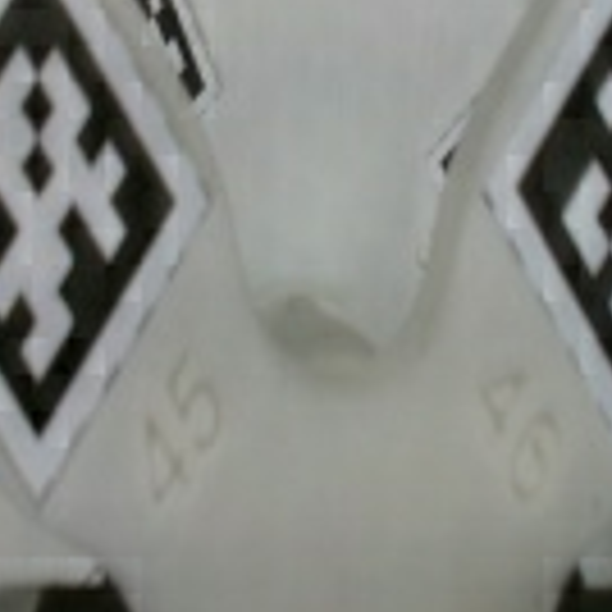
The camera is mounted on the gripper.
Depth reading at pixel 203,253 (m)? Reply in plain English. Its depth is about 0.062 m.
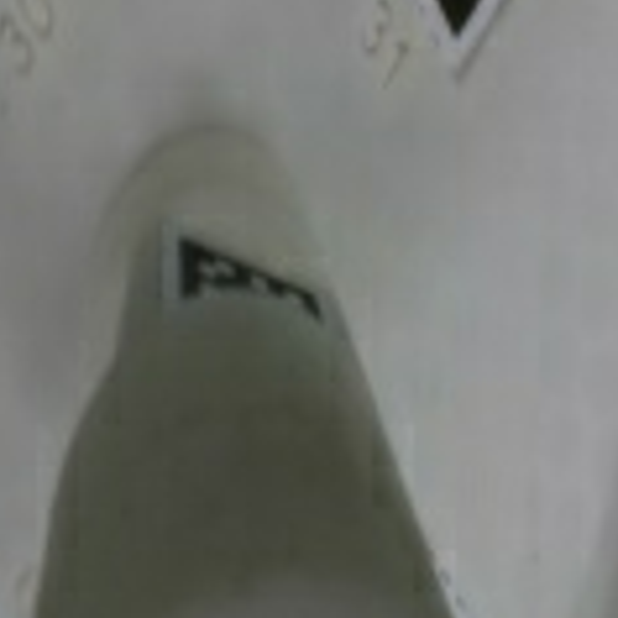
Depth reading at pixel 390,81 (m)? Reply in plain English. Its depth is about 0.150 m.
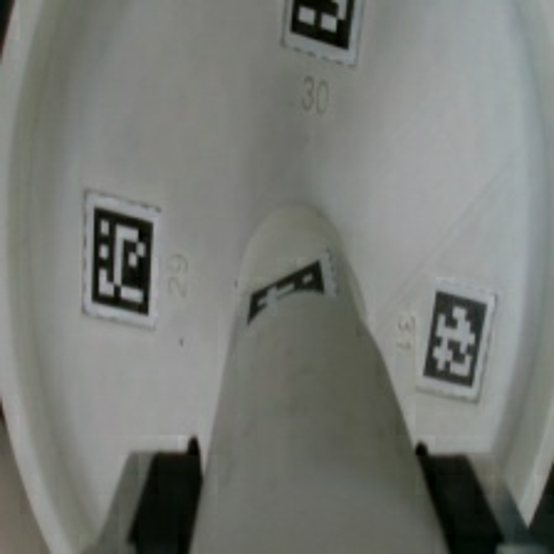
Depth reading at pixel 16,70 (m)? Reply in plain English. Its depth is about 0.118 m.
